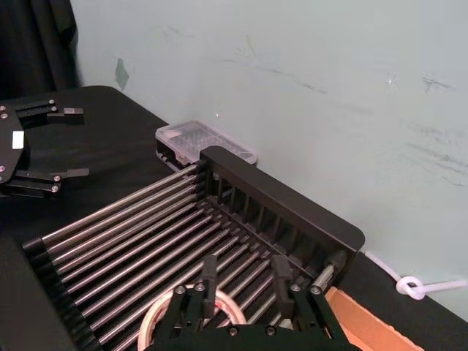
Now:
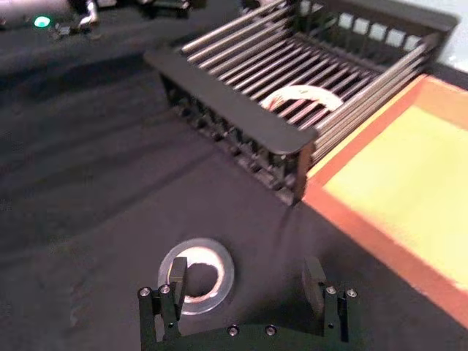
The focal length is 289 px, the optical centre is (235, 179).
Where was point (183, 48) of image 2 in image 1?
[44, 238]
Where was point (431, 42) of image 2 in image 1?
[340, 263]
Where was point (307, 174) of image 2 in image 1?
out of view
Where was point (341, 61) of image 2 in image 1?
[253, 242]
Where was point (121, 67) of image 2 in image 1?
out of view
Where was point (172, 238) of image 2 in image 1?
out of view
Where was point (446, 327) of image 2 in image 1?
out of view
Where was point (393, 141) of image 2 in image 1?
out of view
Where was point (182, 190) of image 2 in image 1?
out of view
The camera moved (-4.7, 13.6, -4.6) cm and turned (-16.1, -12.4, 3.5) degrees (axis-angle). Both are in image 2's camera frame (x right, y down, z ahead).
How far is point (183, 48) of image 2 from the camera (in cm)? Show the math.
Same point in image 1: (44, 238)
Lens distortion: small
Corrected for the turn = (44, 238) rotated by (16.1, 12.4, -3.5) degrees = (128, 162)
Parallax in y = 162 - 48 = 114 px
Pixels from centre = 162 - 179 = -17 px
Depth = (focal length * move down - pixels from centre * move ahead) / parallax = (289 * 13.6 - (-17) * (-4.6)) / 114 = (3930.4 - 78.2) / 114 = 3852.2 / 114 = 33.8 cm
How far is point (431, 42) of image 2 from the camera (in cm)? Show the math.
Same point in image 1: (340, 263)
Lens distortion: small
Corrected for the turn = (340, 263) rotated by (16.1, 12.4, -3.5) degrees = (415, 175)
Parallax in y = 175 - 42 = 133 px
Pixels from centre = 175 - 179 = -4 px
Depth = (focal length * move down - pixels from centre * move ahead) / parallax = (289 * 13.6 - (-4) * (-4.6)) / 133 = (3930.4 - 18.4) / 133 = 3912 / 133 = 29.4 cm
